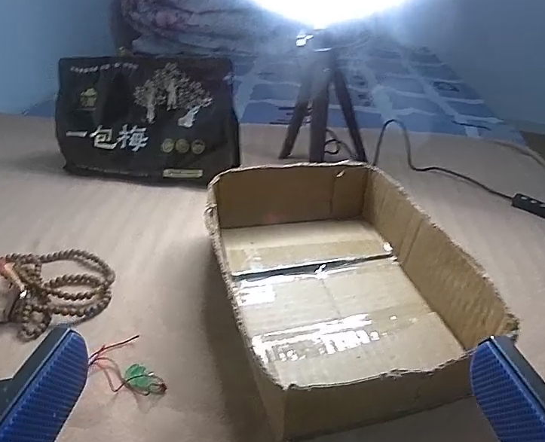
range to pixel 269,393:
25 cm.
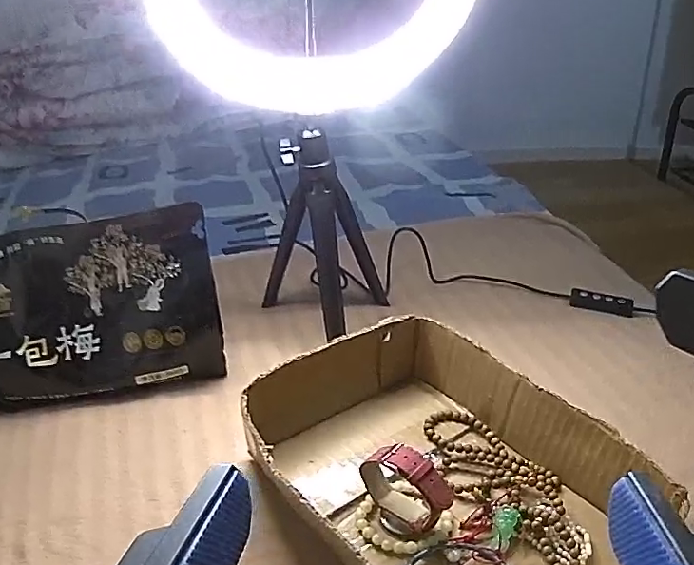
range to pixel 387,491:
37 cm.
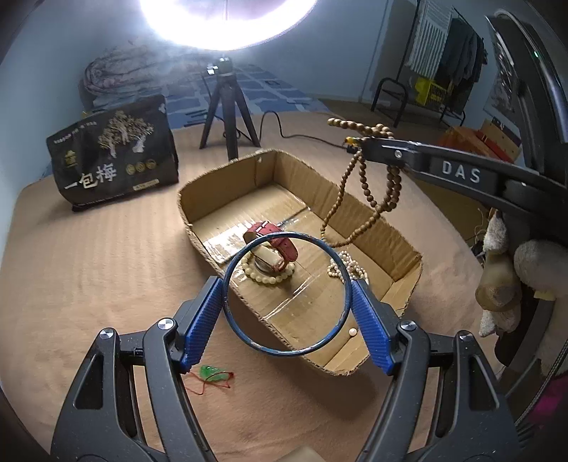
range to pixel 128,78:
63 cm.
